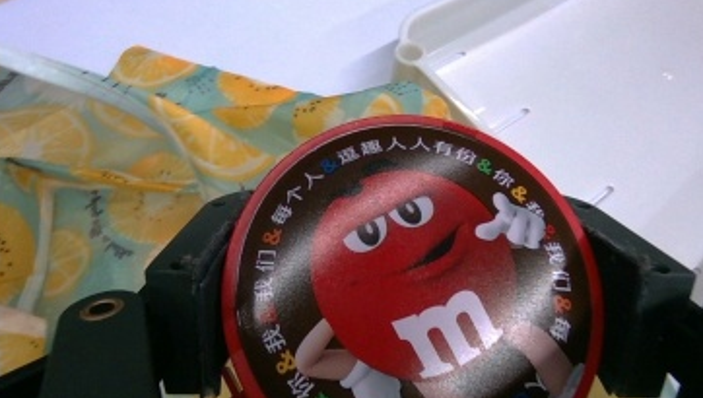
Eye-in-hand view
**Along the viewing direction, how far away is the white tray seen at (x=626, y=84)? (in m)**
0.261 meters.

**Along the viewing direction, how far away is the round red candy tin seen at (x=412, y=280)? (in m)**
0.072 meters.

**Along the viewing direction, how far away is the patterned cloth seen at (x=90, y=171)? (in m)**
0.175 meters.

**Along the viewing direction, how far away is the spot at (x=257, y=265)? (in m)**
0.071 meters.

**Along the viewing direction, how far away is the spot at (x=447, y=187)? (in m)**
0.076 meters.

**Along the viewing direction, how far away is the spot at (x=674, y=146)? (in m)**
0.242 meters.

